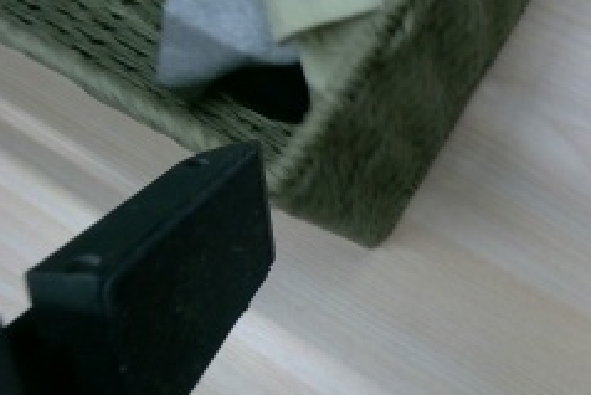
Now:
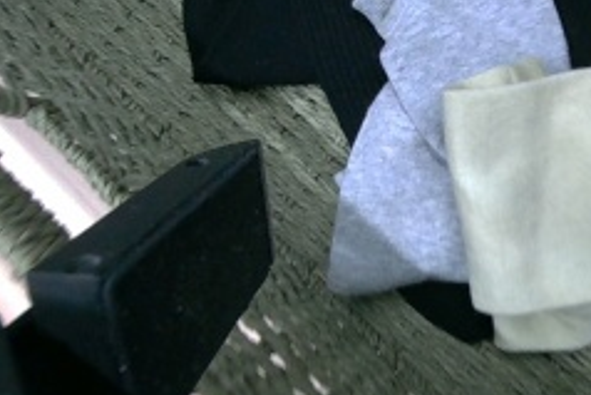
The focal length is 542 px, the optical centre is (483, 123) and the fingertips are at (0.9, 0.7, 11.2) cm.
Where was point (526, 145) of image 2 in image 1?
out of view
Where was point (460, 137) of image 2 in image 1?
out of view
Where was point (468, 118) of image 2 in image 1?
out of view
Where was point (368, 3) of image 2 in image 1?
out of view
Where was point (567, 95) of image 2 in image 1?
out of view
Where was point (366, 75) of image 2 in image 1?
out of view
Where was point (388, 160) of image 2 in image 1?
out of view
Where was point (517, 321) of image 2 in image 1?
[315, 50]
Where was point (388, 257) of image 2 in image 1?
[209, 46]
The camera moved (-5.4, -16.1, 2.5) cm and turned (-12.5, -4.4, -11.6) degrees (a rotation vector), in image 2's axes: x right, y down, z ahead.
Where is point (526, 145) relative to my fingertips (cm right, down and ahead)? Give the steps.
Match in image 1: out of view, so can't triangulate
Depth by eye: about 18.1 cm
Right of the camera = (x - centre x) * depth / focal length = (526 - 483) * 18.1 / 542 = 1.4 cm
Down from the camera = (y - centre y) * depth / focal length = (145 - 123) * 18.1 / 542 = 0.7 cm
Offset = (right, down, depth) - fingertips = (1.4, 0.7, 18.1) - (0.9, 0.7, 11.2) = (0.5, 0.0, 6.9) cm
Would the fingertips close on that exact spot? no
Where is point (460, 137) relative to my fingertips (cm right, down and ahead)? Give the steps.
Match in image 1: out of view, so can't triangulate
Depth by eye: about 17.9 cm
Right of the camera = (x - centre x) * depth / focal length = (460 - 483) * 17.9 / 542 = -0.8 cm
Down from the camera = (y - centre y) * depth / focal length = (137 - 123) * 17.9 / 542 = 0.5 cm
Offset = (right, down, depth) - fingertips = (-0.8, 0.5, 17.9) - (0.9, 0.7, 11.2) = (-1.7, -0.2, 6.7) cm
Would the fingertips close on that exact spot? no
